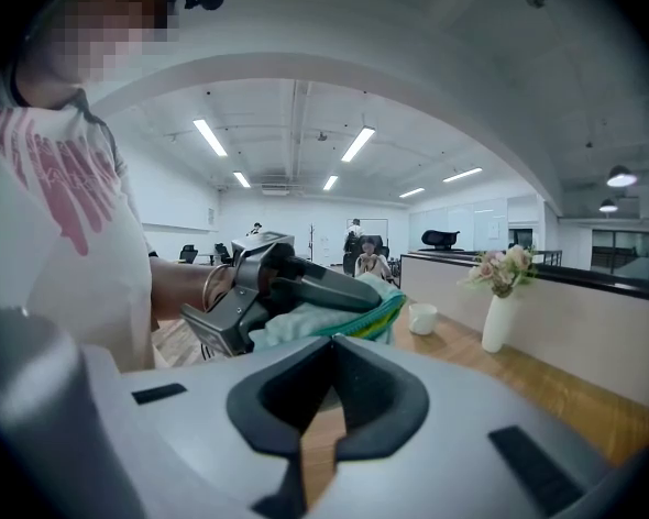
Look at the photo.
Q: Could you estimate how far the pouch at <336, 320> is from the camera? Use a full sentence.
A: The image puts the pouch at <336, 320> at a depth of 0.14 m.
Q: Which is further off, the surface at <273, 120> or the surface at <256, 140>? Use a full sentence.
A: Out of the surface at <273, 120> and the surface at <256, 140>, the one further from the camera is the surface at <256, 140>.
Q: Work out which of the surface at <339, 309> and the surface at <339, 255> is closer to the camera. Use a full sentence.
A: Of the surface at <339, 309> and the surface at <339, 255>, nearest the camera position is the surface at <339, 309>.
Q: Note to self: check how much farther the surface at <263, 217> is from the camera than the surface at <421, 152>. Use a full sentence.
A: Compared with the surface at <421, 152>, the surface at <263, 217> is farther from the lens by 2.28 m.
Q: What's the camera depth reading for the surface at <210, 302>? Use a full sentence.
A: The surface at <210, 302> appears at a camera distance of 0.16 m.
